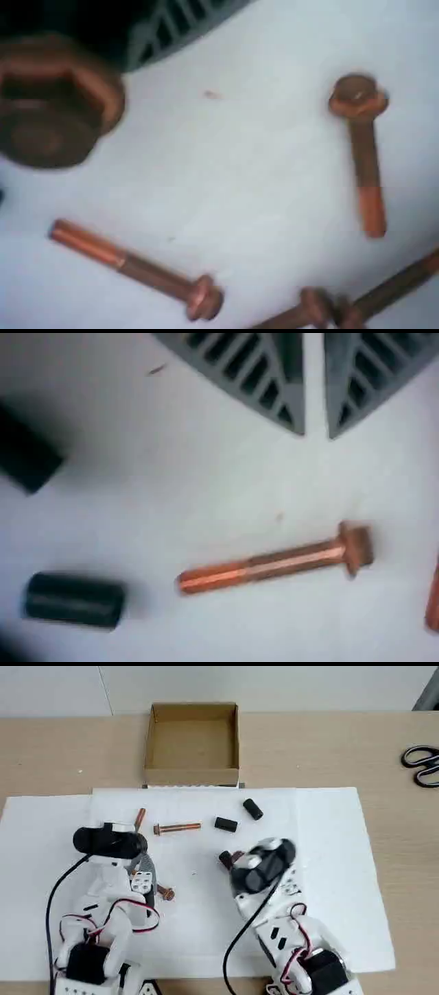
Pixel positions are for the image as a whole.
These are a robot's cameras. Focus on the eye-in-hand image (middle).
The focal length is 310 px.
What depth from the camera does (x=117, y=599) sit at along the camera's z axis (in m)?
0.203

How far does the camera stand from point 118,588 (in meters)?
0.208
